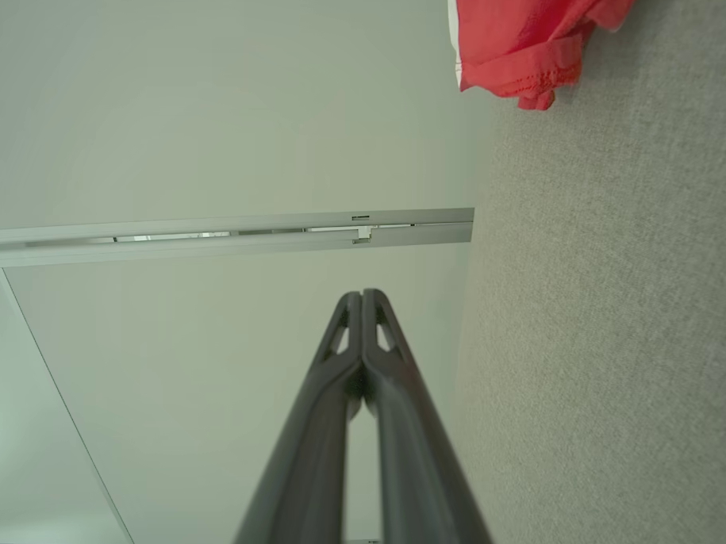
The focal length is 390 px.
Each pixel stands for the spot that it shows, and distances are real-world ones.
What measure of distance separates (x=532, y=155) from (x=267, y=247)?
0.301 m

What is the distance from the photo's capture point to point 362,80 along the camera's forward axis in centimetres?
38.3

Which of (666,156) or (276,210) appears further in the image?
(276,210)

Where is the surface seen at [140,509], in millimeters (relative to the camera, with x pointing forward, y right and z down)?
(607, -359, 384)

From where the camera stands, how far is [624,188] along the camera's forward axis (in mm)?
159

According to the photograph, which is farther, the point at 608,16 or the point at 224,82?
the point at 224,82

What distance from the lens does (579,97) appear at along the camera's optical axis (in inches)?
7.06

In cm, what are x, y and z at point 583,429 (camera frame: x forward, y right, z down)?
(20.0, 11.1, 8.0)

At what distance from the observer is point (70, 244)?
423mm

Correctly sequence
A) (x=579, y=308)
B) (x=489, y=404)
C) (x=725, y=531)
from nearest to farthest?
(x=725, y=531) → (x=579, y=308) → (x=489, y=404)

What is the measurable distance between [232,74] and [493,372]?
360 mm

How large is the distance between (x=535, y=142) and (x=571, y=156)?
1.37 inches

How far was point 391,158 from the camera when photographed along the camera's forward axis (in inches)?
16.39

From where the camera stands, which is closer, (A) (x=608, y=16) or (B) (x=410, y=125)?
(A) (x=608, y=16)

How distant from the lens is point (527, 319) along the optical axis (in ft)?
0.815

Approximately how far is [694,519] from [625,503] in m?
0.038

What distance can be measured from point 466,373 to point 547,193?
22.5 cm

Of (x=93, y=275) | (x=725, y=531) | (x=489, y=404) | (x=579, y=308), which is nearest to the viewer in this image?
(x=725, y=531)

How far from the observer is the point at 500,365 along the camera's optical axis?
0.297 m

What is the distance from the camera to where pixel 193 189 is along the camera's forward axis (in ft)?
1.353

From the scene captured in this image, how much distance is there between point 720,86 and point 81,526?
917mm

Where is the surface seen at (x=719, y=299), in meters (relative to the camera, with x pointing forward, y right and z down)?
(0.124, 0.113, 0.009)

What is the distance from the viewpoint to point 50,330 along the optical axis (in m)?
0.465
